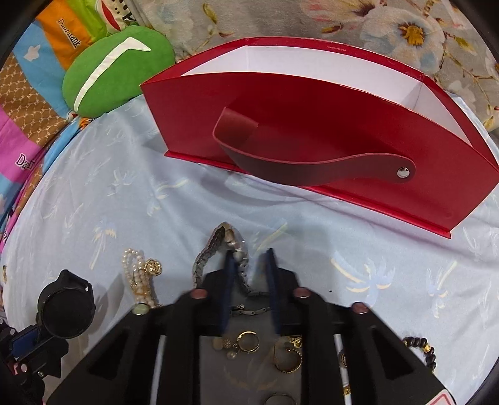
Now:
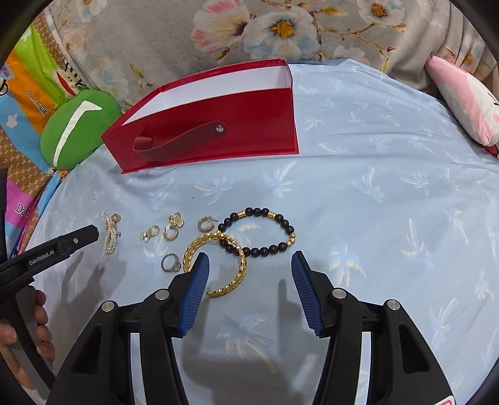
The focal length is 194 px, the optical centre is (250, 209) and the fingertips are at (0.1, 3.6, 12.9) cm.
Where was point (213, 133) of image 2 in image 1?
[388, 173]
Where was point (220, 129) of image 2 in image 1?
[403, 174]
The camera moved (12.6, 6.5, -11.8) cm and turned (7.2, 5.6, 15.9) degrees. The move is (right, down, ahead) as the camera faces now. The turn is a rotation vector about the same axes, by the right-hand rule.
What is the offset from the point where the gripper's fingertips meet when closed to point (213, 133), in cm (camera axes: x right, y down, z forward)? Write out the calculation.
Match in image 1: (388, 173)
Lens distortion: too large to triangulate
Depth by eye ≈ 23.8 cm
Right of the camera ≈ -4.9 cm
Down from the camera ≈ -10.0 cm
Offset = (right, down, depth) - fingertips = (-4.9, -10.0, 23.8) - (0.1, 3.6, 12.9) = (-5.0, -13.6, 10.9) cm
Between the fingers? no
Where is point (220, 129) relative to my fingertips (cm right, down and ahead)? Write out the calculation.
Match in image 1: (403, 174)
Lens distortion: too large to triangulate
Depth by eye ≈ 23.3 cm
Right of the camera ≈ -4.0 cm
Down from the camera ≈ -10.3 cm
Offset = (right, down, depth) - fingertips = (-4.0, -10.3, 23.3) - (0.1, 3.6, 12.9) = (-4.1, -13.9, 10.4) cm
Between the fingers? no
